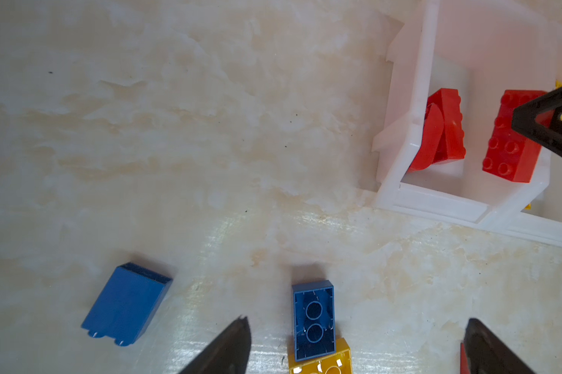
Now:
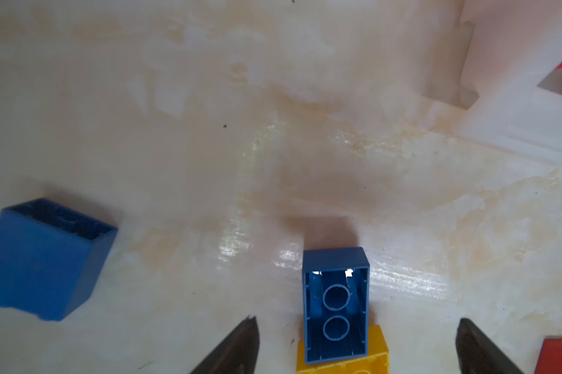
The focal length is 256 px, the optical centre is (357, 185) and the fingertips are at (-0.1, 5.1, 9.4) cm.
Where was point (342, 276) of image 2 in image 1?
[317, 295]
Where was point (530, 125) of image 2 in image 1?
[405, 199]
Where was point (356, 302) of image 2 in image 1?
[326, 313]
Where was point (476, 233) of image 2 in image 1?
[399, 267]
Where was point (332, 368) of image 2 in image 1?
[313, 364]
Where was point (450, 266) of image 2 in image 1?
[387, 291]
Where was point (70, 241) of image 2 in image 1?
[152, 284]
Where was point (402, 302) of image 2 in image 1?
[358, 319]
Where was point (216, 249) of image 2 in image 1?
[234, 290]
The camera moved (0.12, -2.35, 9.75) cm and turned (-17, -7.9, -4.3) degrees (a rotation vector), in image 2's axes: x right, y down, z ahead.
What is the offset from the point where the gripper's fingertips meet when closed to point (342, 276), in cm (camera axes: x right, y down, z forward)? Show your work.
Match in image 1: (317, 295)
Lens distortion: small
With the camera's turn undone = (317, 295) rotated by (17, 7.9, 4.3) degrees = (350, 211)
Shift in y = 211 - 276 = -65 px
Pixels from centre = 211 - 185 = 26 px
Depth = (focal length · move down - pixels from centre · move ahead) / shift = (256 · (-2.35) - 26 · 9.75) / (-65) = (-601.6 - 253.5) / (-65) = -855.1 / (-65) = 13.2 cm
Right of the camera ≈ -0.8 cm
Down from the camera ≈ 4.4 cm
From the fingertips = (right, down, depth) - fingertips = (-0.8, 4.4, 13.2) - (-0.1, 5.1, 9.4) = (-0.7, -0.7, 3.8) cm
Between the fingers? no
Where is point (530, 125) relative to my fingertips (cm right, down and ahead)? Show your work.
Match in image 1: (405, 199)
Lens distortion: small
With the camera's turn undone = (405, 199) rotated by (17, 7.9, 4.3) degrees = (447, 126)
Shift in x = 447 - 530 = -83 px
Pixels from centre = 447 - 357 = 90 px
Depth = (focal length · move right - pixels from centre · move ahead) / shift = (256 · 0.12 - 90 · 9.75) / (-83) = (30.72 - 877.5) / (-83) = -846.78 / (-83) = 10.2 cm
Right of the camera ≈ 6.9 cm
Down from the camera ≈ -2.2 cm
From the fingertips = (right, down, depth) - fingertips = (6.9, -2.2, 10.2) - (-0.1, 5.1, 9.4) = (7.0, -7.3, 0.8) cm
Between the fingers? no
